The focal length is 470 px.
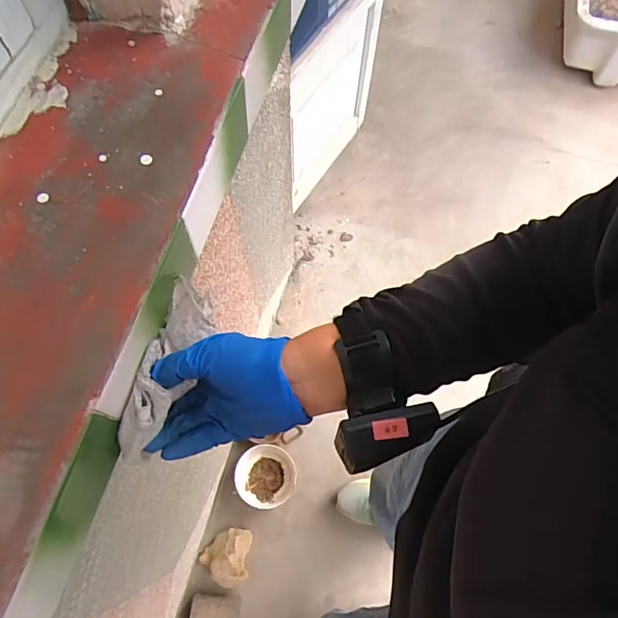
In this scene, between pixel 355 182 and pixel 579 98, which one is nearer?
pixel 355 182

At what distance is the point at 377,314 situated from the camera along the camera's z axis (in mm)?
328

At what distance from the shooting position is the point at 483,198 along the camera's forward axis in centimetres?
169.1

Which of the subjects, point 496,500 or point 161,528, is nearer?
point 496,500

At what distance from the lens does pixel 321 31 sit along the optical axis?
114.5 centimetres

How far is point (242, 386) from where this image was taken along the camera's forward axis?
329 mm

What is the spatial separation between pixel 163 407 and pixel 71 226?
0.154m

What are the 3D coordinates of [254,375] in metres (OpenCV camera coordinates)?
(-0.038, 0.047, 0.329)

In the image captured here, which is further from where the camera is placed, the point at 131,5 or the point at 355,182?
the point at 355,182

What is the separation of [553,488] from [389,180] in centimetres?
161.1

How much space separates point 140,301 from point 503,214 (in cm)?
158.8

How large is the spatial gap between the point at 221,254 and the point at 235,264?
9.3cm

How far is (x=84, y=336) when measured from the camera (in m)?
0.326

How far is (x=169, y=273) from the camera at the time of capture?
1.271ft

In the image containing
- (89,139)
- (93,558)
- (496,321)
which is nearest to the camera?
(496,321)

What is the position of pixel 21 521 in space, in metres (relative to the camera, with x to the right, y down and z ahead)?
(-0.172, 0.127, 0.279)

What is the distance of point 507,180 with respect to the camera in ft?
5.668

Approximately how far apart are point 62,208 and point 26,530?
0.742ft

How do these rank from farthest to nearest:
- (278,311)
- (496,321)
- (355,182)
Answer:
(355,182) > (278,311) > (496,321)

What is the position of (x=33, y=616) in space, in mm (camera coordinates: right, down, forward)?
(-175, 195, 297)

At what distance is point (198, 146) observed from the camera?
0.390 m

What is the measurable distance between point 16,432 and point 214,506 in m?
1.002

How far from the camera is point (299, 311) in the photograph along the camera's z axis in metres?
1.449
